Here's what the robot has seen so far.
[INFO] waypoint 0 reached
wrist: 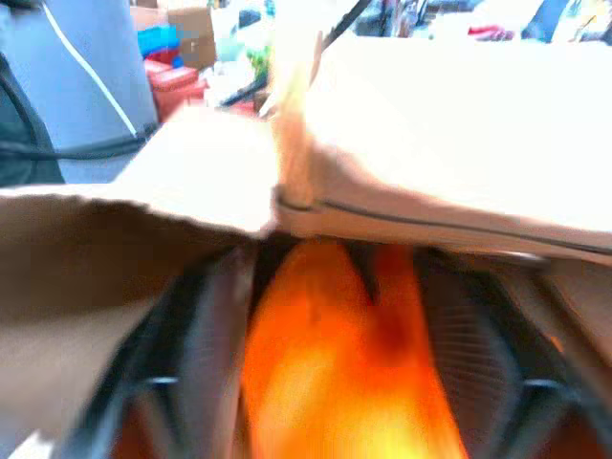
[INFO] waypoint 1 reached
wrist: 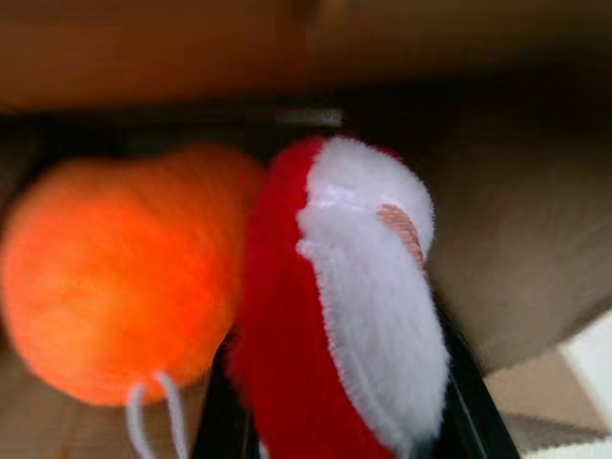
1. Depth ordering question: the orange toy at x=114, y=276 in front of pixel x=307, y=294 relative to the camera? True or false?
False.
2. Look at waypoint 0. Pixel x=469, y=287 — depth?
Its depth is about 7.9 centimeters.
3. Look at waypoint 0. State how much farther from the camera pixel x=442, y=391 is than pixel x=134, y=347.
I'd say 2.0 centimeters.
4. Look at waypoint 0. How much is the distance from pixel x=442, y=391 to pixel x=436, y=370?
Around 0.5 centimeters.
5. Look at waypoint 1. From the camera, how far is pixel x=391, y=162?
Depth: 8.1 centimeters.
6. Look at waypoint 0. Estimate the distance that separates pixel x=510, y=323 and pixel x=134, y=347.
The distance is about 7.0 centimeters.
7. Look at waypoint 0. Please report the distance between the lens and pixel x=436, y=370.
The camera is 9.0 centimeters from pixel x=436, y=370.
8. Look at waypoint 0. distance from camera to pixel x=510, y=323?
Looks like 7.2 centimeters.
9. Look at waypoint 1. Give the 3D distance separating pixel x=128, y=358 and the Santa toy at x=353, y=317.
6.6 centimeters or so.
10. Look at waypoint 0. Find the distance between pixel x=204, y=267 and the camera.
I'd say 7.9 centimeters.
